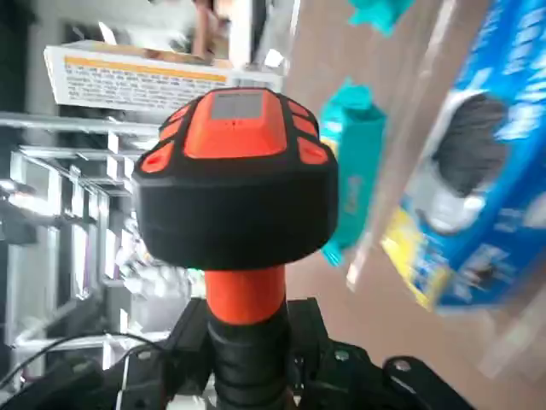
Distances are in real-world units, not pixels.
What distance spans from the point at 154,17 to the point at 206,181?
5841 mm

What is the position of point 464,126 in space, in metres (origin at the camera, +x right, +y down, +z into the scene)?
(0.097, -0.042, 0.168)

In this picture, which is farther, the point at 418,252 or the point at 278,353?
the point at 418,252

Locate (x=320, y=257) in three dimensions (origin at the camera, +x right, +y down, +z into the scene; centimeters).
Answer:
(7.4, 8.2, 55.0)

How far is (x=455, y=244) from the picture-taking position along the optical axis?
17.0 centimetres

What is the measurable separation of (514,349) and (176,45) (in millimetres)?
5324

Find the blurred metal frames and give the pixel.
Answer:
(69,231)

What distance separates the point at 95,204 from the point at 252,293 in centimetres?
530.6

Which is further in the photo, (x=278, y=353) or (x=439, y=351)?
(x=439, y=351)

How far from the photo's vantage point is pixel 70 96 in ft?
0.729

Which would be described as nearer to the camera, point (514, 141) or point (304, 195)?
point (304, 195)

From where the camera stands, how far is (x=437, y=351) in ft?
0.968

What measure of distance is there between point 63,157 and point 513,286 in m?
4.895

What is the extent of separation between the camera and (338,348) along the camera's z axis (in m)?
0.107

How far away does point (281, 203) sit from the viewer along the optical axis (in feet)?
0.254

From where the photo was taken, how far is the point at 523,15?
0.140m

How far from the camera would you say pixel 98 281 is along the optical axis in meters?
4.957

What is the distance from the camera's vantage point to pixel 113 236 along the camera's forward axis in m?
4.905

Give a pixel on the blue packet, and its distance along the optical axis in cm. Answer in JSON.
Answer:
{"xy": [478, 163], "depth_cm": 15.8}
